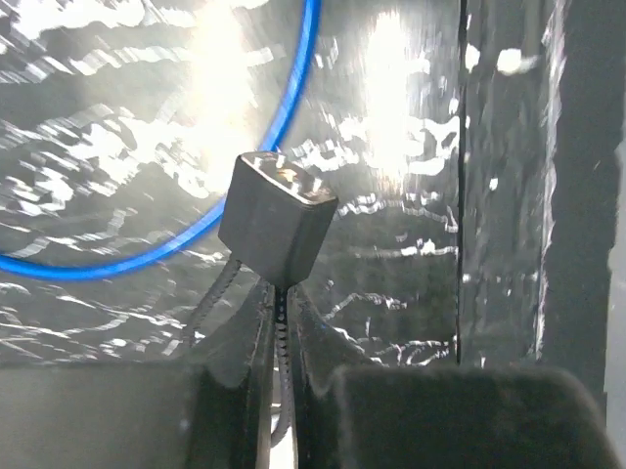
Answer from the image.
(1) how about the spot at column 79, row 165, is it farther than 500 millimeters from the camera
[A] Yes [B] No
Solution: B
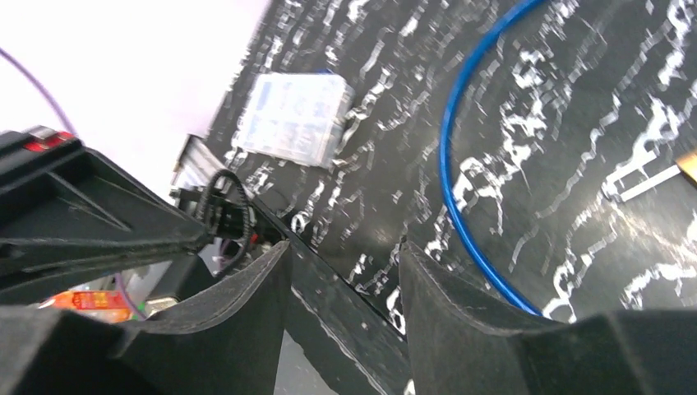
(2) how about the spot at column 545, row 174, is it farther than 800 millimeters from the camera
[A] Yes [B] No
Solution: B
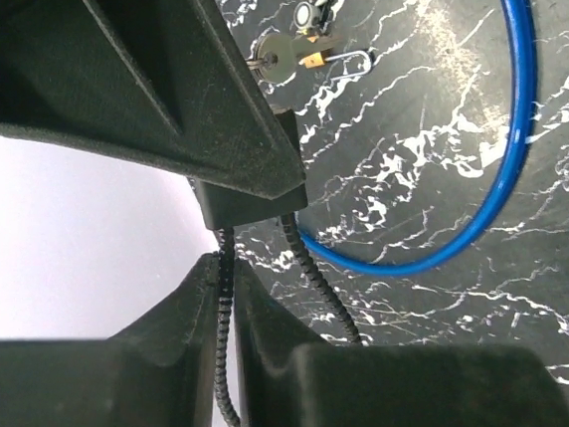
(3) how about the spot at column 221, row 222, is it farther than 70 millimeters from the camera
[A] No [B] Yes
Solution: B
